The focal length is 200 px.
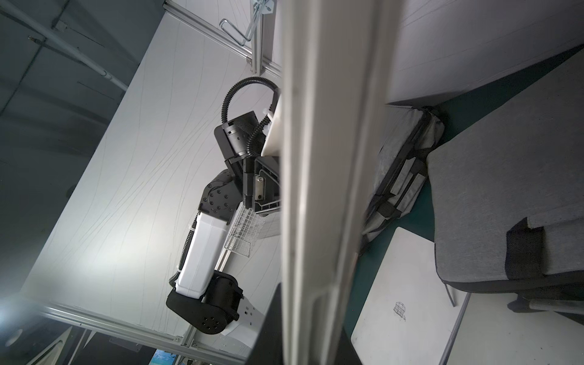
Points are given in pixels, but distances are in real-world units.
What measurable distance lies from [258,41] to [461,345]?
2.577 ft

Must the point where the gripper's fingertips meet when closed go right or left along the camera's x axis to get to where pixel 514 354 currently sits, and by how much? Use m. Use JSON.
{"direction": "right", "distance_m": 0.275}

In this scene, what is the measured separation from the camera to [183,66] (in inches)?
29.48

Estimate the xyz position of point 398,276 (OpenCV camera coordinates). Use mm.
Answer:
(233, 208, 468)

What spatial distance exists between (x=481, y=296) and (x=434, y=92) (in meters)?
0.48

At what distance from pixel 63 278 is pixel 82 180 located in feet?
1.04

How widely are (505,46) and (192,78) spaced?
870mm

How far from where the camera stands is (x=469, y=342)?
0.30m

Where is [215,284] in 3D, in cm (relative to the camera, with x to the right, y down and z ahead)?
(-16.0, 19.5, 40.3)

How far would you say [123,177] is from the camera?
2.373 feet

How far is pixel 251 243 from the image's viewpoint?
0.79 meters

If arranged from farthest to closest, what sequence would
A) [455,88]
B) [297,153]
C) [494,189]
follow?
1. [455,88]
2. [494,189]
3. [297,153]

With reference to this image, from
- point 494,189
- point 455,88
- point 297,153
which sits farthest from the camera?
point 455,88

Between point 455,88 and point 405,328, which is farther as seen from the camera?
point 455,88

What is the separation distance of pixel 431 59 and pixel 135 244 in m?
1.04

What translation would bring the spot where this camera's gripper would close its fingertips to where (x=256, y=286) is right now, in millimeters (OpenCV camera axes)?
(-157, 352, 719)

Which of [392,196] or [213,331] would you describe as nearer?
[213,331]

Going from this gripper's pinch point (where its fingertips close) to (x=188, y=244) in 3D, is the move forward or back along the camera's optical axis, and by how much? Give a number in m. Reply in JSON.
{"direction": "forward", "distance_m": 0.269}

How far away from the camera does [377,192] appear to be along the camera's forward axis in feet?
1.80

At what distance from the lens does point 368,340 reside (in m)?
0.47

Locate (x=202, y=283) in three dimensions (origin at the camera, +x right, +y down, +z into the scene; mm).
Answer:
(-170, 177, 371)

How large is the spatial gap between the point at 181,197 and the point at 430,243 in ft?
2.55

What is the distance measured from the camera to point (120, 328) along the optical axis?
2.339 ft

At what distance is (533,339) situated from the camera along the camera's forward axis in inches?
9.81

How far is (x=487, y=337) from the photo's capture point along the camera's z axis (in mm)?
288

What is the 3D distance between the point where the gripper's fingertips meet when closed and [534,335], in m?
0.35
